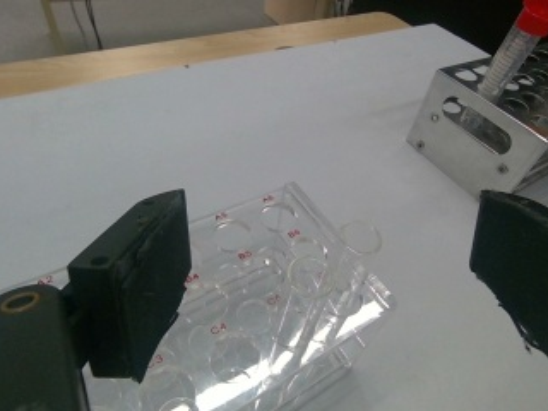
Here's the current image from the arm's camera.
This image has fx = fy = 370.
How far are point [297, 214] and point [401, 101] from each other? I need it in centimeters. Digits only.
27.2
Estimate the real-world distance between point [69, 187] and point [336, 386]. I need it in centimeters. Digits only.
21.8
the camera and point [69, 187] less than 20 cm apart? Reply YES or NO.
NO
